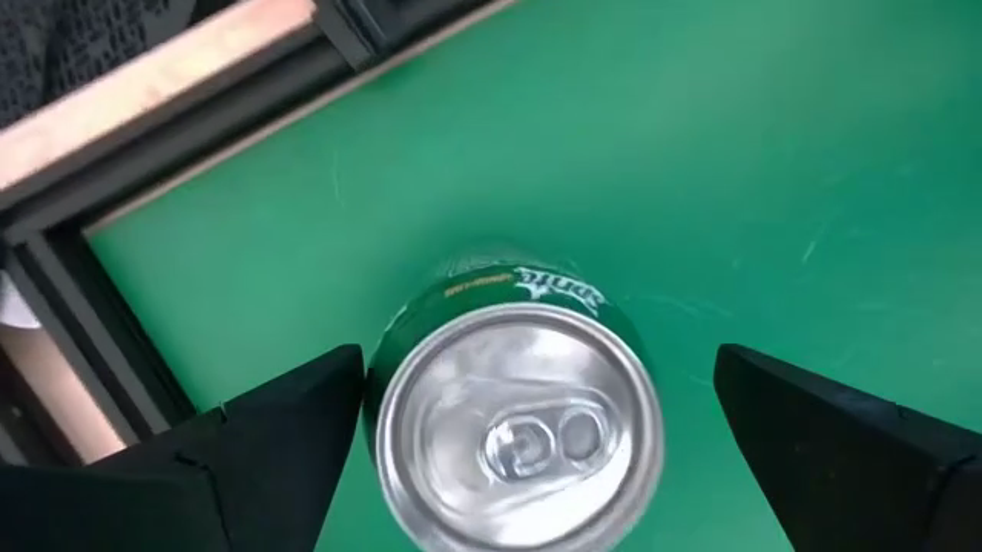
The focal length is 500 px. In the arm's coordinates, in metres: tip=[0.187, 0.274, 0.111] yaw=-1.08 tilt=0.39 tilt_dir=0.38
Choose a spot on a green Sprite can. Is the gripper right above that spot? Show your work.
Green Sprite can: pixel (514, 430)
Going straight down, the gripper lands at: (541, 367)
Gap right in the image ≈ -0.007 m
Gap up in the image ≈ -0.010 m
Image right, in the arm's axes = (cos(yaw), sin(yaw)) = (cos(-1.08), sin(-1.08)) = (0.471, -0.882)
Image up, in the arm's axes = (-sin(yaw), cos(yaw)) = (0.882, 0.471)
Move = gap right * image right + gap up * image up = -0.007 * (0.471, -0.882) + (-0.010) * (0.882, 0.471) = (-0.012, 0.001) m
New position = tip + move = (0.187, 0.274) + (-0.012, 0.001) = (0.175, 0.275) m
Distance to move = sqrt((-0.012)^2 + 0.001^2) = 0.012 m
Lined up (within 0.02 m)? 0.012 < 0.02, so yes
